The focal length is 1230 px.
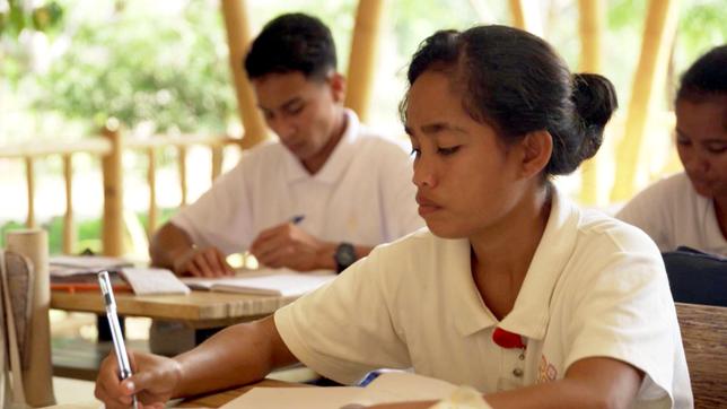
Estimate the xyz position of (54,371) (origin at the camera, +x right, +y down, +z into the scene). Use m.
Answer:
(-0.70, 0.38, 2.80)

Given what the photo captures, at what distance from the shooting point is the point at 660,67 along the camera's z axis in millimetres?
5340

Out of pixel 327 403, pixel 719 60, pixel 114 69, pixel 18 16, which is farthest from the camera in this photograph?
pixel 114 69

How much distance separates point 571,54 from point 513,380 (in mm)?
8963

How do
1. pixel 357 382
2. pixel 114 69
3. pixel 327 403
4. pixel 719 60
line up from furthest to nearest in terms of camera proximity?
1. pixel 114 69
2. pixel 719 60
3. pixel 357 382
4. pixel 327 403

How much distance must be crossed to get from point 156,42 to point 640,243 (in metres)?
9.00

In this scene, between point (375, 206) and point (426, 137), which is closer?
point (426, 137)

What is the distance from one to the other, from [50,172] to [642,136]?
7031mm

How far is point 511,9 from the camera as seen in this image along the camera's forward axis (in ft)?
17.3

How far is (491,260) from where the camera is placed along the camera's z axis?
67.3 inches

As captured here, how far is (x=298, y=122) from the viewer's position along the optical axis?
321cm

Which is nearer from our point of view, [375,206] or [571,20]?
[375,206]

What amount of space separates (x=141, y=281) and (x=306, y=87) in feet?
2.64

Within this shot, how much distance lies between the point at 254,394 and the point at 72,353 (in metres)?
1.35

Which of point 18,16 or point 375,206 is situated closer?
point 375,206

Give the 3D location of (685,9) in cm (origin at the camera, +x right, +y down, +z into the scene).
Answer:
(216, -131, 827)

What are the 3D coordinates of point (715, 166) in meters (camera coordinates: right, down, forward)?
(0.71, -0.08, 2.49)

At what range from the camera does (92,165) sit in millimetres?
11227

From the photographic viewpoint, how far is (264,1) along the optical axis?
1051 centimetres

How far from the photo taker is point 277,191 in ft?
11.3

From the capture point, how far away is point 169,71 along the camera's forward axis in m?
10.3

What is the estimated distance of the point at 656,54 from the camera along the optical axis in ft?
17.4

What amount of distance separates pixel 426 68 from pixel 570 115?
20cm
